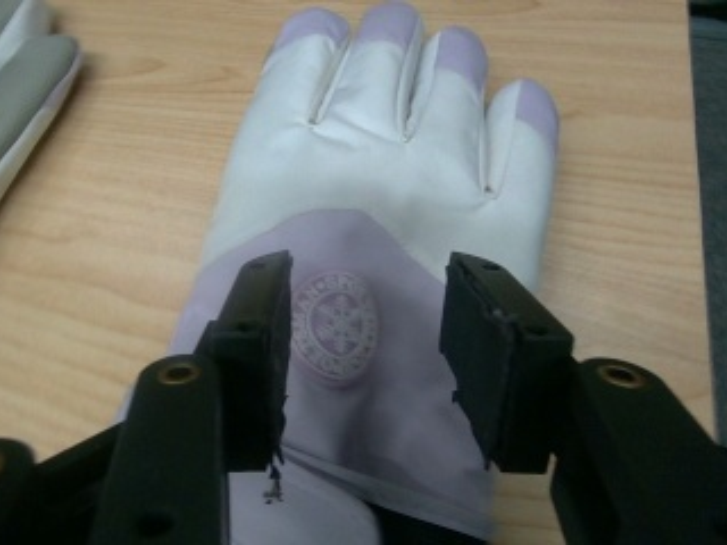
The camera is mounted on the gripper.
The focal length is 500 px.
Which is nearer to the camera, would you say: the round snowflake-type logo near (332, 316) or point (176, 151)? Return JSON.
=> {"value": "round snowflake-type logo near (332, 316)"}
What's the distance between the round snowflake-type logo near (332, 316) and point (637, 151)? In cm, please. Return JSON.
=> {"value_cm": 14.9}
How far does the camera sit from point (637, 151)? In cm, please. Return JSON.
=> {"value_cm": 19.6}
what is distance of point (603, 316) to the camera
In cm, please. Return JSON.
=> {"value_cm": 16.8}
How far does the camera sit from point (269, 273)? In cm, please. Return JSON.
=> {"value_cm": 8.8}
Which object has the greater depth, point (189, 250) or point (703, 153)? Return JSON.
=> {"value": "point (703, 153)"}
